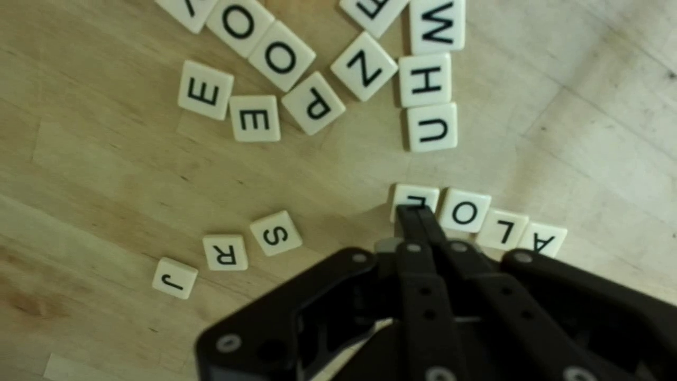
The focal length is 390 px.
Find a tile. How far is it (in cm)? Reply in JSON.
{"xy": [365, 66], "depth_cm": 14.3}
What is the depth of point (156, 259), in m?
0.191
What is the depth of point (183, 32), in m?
0.145
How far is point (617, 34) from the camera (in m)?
0.139
